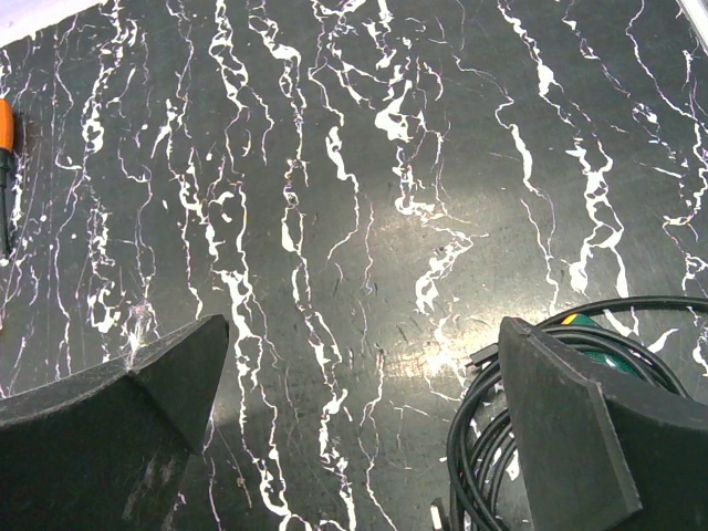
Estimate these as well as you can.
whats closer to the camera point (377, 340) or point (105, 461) point (105, 461)
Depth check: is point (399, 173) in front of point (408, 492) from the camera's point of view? no
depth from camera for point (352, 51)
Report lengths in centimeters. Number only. 43.5
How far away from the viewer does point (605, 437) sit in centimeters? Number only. 7.7
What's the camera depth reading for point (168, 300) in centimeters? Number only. 42.0
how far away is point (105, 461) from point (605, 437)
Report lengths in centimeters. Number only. 8.6
